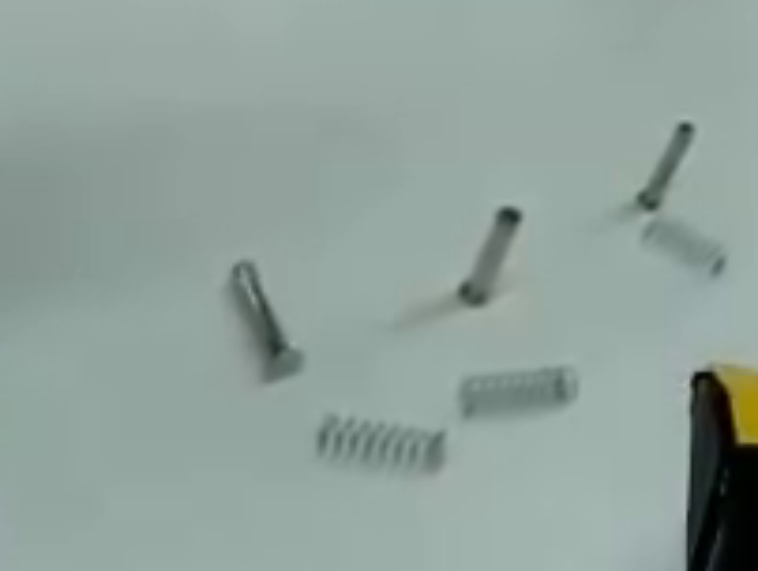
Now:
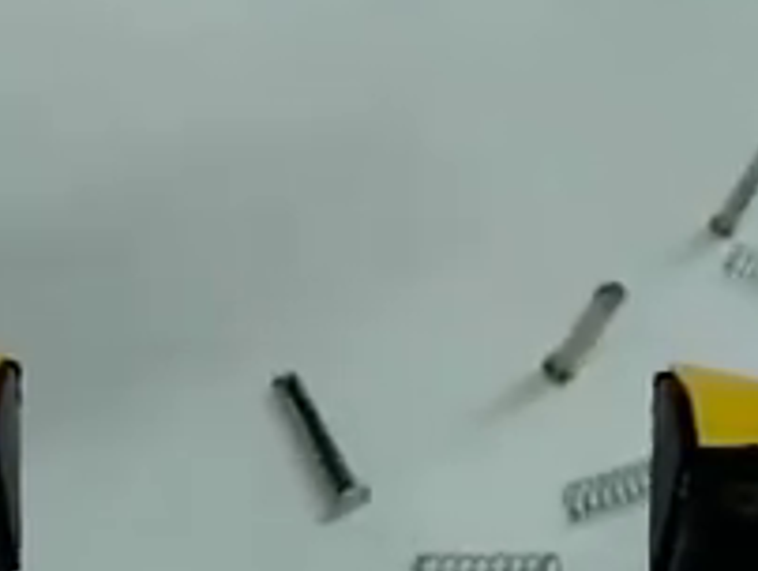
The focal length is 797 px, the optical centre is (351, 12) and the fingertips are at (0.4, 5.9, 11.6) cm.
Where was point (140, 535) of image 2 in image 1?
[106, 379]
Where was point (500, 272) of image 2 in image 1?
[436, 212]
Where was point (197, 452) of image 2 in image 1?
[162, 320]
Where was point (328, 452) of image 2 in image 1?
[271, 325]
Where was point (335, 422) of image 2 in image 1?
[280, 305]
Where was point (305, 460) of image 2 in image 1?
[251, 329]
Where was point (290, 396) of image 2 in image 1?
[246, 280]
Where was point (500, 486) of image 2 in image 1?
[407, 375]
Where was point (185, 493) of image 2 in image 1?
[148, 350]
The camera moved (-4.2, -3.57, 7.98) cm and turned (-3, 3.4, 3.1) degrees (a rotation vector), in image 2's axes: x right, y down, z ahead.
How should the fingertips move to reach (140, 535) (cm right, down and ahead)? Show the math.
In image 1: (106, 379)
Lens distortion: too large to triangulate
Depth: about 22.5 cm
Right of the camera: about -7.3 cm
Down from the camera: about 18.0 cm
From the fingertips = (right, down, depth) - fingertips = (-7.3, 18.0, 22.5) - (0.4, 5.9, 11.6) = (-7.7, 12.1, 10.9) cm
Between the fingers? no
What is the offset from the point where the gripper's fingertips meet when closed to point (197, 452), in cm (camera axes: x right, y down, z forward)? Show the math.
In image 1: (162, 320)
Lens distortion: too large to triangulate
Depth: about 25.7 cm
Right of the camera: about -5.7 cm
Down from the camera: about 16.2 cm
From the fingertips = (right, down, depth) - fingertips = (-5.7, 16.2, 25.7) - (0.4, 5.9, 11.6) = (-6.1, 10.3, 14.1) cm
Between the fingers? no
